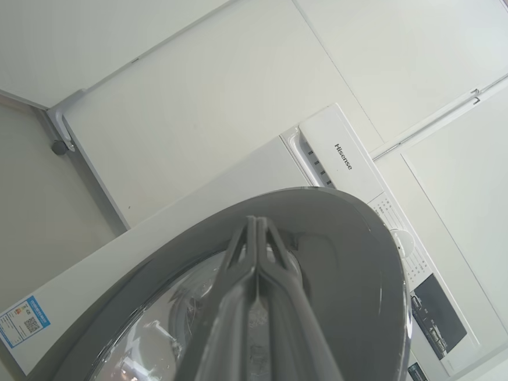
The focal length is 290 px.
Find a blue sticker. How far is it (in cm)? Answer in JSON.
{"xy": [21, 321], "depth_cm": 47.6}
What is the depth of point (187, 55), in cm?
96.6
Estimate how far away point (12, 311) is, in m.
0.479
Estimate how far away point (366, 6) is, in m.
0.903
